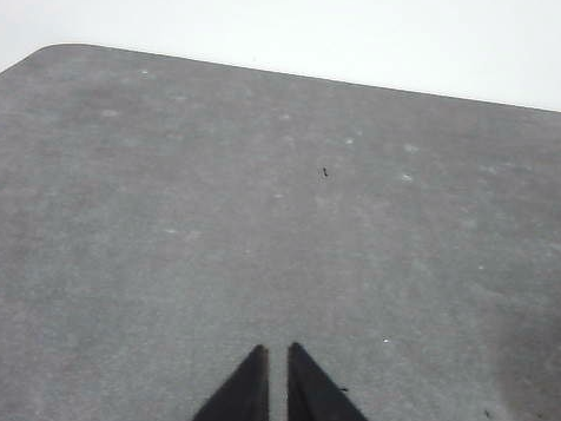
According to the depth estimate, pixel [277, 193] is 44cm from the camera.
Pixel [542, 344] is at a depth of 32cm.
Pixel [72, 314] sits 29cm from the camera.
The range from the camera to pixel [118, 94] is 58cm.
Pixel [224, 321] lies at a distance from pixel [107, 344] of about 6cm.
